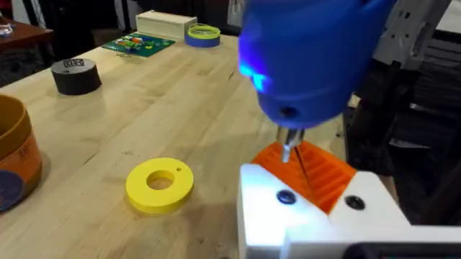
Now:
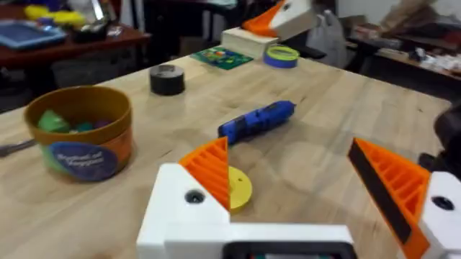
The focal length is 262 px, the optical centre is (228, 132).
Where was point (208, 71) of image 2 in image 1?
[126, 61]
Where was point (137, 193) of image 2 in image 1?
[57, 215]
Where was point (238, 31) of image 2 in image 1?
[152, 14]
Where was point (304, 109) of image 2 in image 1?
[233, 86]
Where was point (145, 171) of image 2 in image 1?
[63, 186]
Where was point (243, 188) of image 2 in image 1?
[184, 177]
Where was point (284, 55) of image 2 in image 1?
[206, 34]
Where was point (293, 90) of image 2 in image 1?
[219, 68]
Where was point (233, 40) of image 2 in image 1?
[149, 24]
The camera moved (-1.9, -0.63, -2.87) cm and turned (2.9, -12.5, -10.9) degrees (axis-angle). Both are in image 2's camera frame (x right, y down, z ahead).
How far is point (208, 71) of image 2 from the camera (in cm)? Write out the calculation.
In image 1: (126, 61)
Lens distortion: small
With the camera's turn undone = (126, 61) rotated by (-2.9, 12.5, 10.9) degrees = (201, 67)
Disparity in x = 201 - 208 = -7 px, too small to triangulate
Depth by eye ≈ 79.9 cm
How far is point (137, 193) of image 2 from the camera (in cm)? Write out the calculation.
In image 1: (57, 215)
Lens distortion: small
With the camera's turn undone = (57, 215) rotated by (-2.9, 12.5, 10.9) degrees = (115, 194)
Disparity in x = 115 - 137 = -22 px
Pixels from centre = 115 - 228 = -113 px
Depth = (focal length × move right - pixels from centre × move ahead) / disparity = (262 × (-1.9) - (-113) × (-2.87)) / (-22) = (-497.8 - 324.31) / (-22) = -822.11 / (-22) = 37.4 cm
